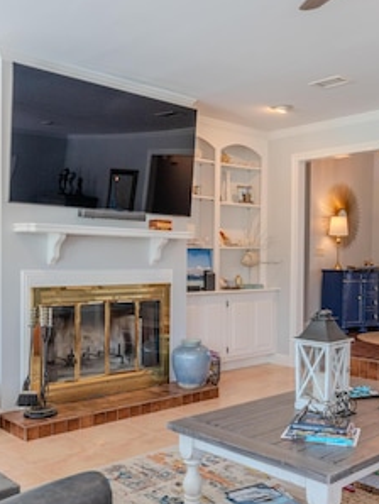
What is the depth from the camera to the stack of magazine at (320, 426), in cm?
212.4
